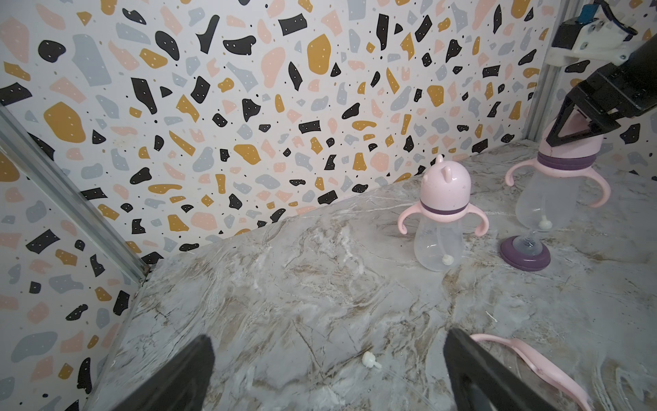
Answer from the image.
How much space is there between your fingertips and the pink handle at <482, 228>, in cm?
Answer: Around 37.0 centimetres.
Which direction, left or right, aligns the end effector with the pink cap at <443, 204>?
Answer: Right.
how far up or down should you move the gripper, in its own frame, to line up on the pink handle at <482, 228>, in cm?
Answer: Down by 9.7 centimetres.
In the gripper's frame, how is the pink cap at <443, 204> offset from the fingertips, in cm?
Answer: Right by 17.0 centimetres, then down by 4.8 centimetres, then forward by 23.4 centimetres.
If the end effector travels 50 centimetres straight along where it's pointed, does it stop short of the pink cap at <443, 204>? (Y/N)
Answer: N.
